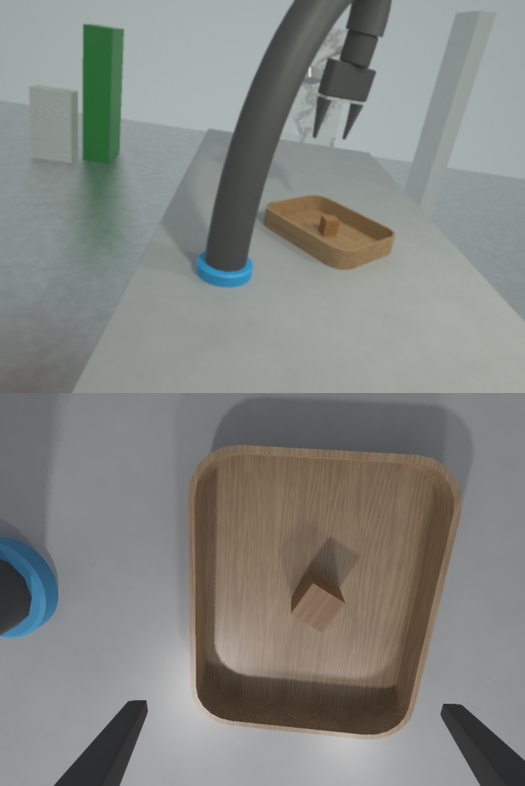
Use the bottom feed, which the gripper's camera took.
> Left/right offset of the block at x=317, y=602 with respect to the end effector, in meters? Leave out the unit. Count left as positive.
-0.030
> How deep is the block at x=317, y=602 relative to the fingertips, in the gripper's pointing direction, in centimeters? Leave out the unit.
15.3
